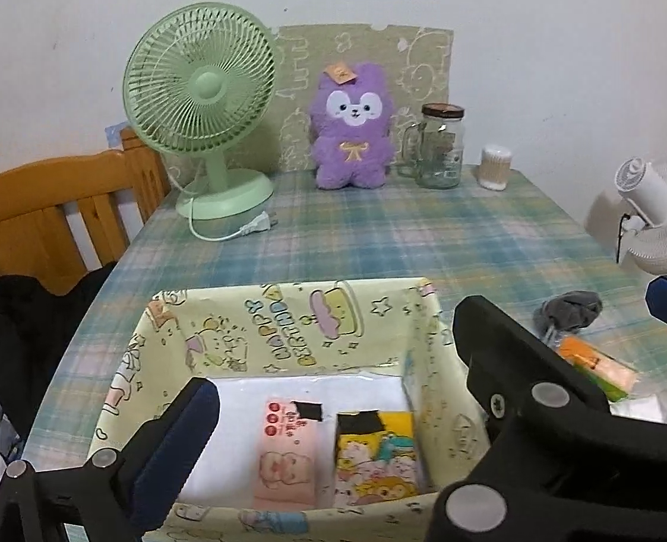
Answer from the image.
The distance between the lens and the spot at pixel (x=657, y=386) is 24 centimetres.
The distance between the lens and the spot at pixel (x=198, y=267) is 44 centimetres.
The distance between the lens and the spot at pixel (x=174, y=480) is 8 centimetres.
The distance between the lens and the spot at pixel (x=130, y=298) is 40 centimetres.
